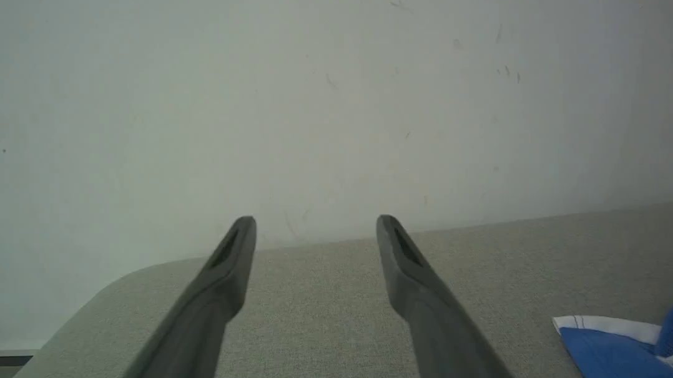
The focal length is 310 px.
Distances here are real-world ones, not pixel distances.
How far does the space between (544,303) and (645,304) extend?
0.078 metres

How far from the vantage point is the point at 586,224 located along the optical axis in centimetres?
37.6

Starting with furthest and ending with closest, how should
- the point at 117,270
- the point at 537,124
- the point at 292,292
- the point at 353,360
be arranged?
the point at 117,270, the point at 537,124, the point at 292,292, the point at 353,360

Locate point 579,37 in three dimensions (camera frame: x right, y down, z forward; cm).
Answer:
(37.4, -23.4, 45.8)

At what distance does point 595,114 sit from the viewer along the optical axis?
51.3 cm

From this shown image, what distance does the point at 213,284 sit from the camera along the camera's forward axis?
0.248ft

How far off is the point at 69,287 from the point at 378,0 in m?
0.886

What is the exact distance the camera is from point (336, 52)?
1.534 ft

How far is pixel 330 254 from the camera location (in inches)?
16.85

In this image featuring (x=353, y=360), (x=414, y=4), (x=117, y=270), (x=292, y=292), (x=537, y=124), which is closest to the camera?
(x=353, y=360)

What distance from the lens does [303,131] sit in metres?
0.523

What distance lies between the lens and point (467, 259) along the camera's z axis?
0.355 m

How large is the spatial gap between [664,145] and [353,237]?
23.44 inches

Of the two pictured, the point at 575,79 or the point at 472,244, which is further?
the point at 575,79

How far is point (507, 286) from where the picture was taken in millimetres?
304

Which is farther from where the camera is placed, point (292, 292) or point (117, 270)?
point (117, 270)

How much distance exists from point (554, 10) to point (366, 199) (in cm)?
41.7

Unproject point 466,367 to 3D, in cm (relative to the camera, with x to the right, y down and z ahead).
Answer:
(2.4, 3.3, 5.7)

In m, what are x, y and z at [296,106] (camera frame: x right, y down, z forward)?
(-0.067, -0.137, 0.504)

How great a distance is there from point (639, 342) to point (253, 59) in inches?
21.24

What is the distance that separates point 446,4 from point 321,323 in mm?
461

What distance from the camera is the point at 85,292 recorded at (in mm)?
686

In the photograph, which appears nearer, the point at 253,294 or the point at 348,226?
the point at 253,294
